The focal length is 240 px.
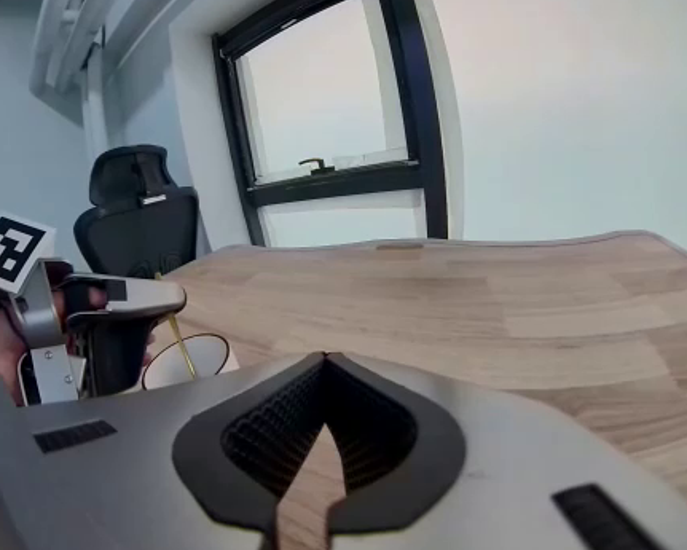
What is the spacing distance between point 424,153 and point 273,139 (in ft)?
2.308

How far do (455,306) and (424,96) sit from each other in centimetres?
67.0

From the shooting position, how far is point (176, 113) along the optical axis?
0.731 meters

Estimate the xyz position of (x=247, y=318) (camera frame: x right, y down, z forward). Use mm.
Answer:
(-166, 79, 409)

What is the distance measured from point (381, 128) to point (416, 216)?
1.194 feet

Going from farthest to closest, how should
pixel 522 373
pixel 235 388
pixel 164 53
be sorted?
pixel 164 53 > pixel 522 373 > pixel 235 388

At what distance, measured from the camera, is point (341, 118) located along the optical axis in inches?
32.72

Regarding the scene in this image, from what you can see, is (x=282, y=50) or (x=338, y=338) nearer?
(x=338, y=338)

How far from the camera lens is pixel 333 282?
48.1 cm

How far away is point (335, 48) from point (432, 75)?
0.423 metres

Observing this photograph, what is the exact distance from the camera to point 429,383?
3.42 inches

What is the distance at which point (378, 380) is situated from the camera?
90 millimetres

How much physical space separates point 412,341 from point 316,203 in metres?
0.855

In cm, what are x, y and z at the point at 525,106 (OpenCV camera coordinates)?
(61.9, -53.2, 57.0)

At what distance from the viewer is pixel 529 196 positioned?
70.5 centimetres

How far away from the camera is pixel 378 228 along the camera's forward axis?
0.978 m

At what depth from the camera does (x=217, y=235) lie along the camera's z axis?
988mm

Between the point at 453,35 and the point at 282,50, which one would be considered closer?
the point at 453,35

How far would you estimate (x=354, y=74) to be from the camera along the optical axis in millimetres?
723

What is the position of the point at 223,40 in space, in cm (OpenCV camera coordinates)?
(-58.5, -111.1, 75.3)

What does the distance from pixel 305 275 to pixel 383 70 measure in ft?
2.590

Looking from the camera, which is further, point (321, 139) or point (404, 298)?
point (321, 139)

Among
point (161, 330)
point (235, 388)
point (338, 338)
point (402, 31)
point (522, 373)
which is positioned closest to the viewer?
point (235, 388)
